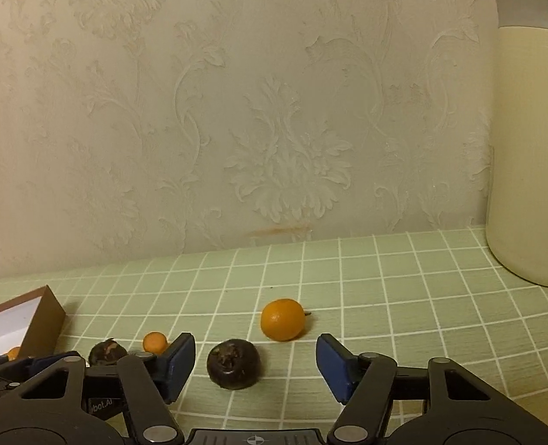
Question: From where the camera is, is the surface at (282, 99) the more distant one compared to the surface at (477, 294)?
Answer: Yes

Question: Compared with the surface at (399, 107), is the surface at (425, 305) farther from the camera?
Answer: No

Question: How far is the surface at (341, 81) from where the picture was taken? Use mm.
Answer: 293 mm

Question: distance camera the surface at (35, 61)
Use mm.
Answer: 301 mm

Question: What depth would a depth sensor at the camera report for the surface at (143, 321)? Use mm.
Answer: 287 mm

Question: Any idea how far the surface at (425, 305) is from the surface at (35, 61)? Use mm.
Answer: 515 mm

